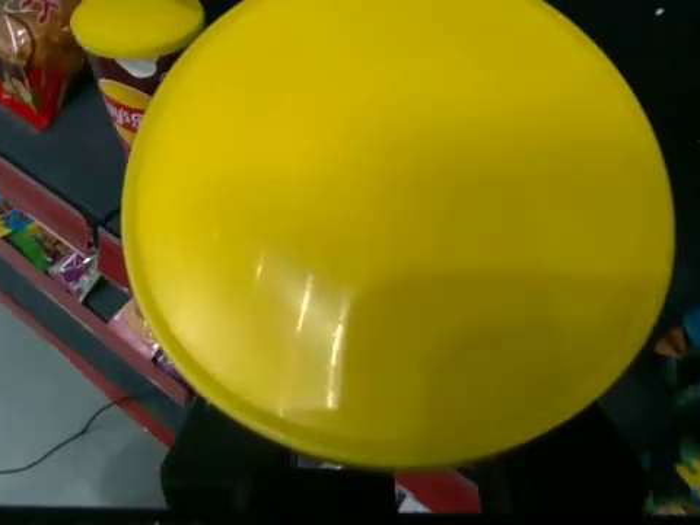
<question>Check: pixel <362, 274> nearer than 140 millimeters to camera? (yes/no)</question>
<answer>Yes</answer>
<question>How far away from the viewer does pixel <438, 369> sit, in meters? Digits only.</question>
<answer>0.064</answer>
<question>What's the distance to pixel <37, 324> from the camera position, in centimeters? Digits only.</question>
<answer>122.4</answer>
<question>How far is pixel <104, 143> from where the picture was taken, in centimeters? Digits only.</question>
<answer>50.8</answer>
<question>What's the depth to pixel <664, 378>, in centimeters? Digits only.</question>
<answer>37.2</answer>
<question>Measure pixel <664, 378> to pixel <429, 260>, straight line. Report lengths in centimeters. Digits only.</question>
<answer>39.2</answer>
